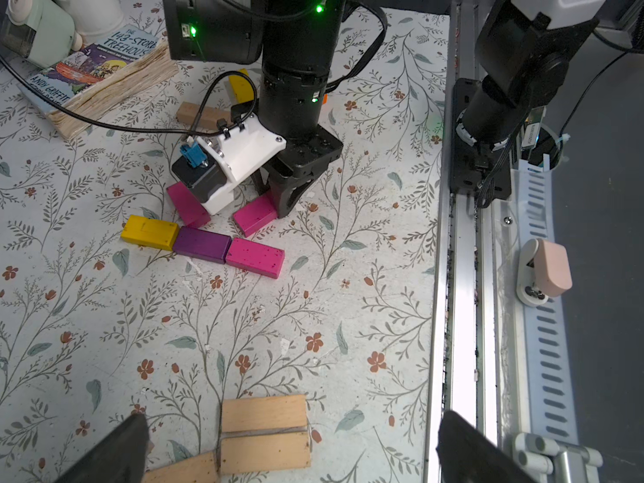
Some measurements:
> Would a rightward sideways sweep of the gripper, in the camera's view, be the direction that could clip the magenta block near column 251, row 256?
no
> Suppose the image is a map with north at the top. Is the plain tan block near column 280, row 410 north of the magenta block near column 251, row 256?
no
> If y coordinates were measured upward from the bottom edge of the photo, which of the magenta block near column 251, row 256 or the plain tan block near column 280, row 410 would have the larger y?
the magenta block
